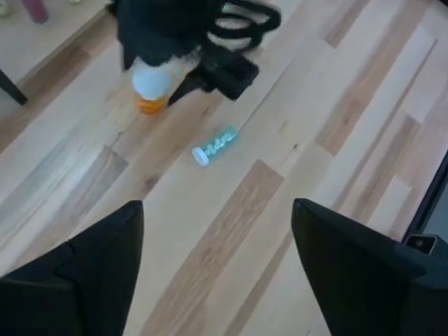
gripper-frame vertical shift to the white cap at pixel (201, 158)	down: 8.8 centimetres
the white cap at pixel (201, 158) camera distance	41.9 centimetres
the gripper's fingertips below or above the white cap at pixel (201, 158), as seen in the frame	below
